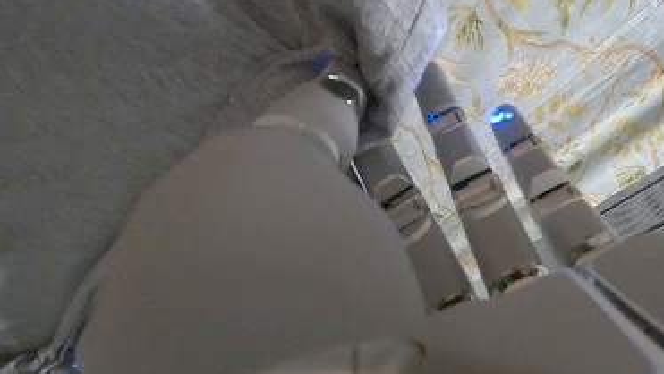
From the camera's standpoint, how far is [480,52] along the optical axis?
24.10 inches

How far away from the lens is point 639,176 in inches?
24.94

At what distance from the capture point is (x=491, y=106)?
0.665 metres

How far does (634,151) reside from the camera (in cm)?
61.0

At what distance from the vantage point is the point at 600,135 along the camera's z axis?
0.617 metres

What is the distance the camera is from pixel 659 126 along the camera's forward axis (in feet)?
1.855

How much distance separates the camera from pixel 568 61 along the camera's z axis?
56.5cm

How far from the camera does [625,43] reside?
515 mm

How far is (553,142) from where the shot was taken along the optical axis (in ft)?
2.172
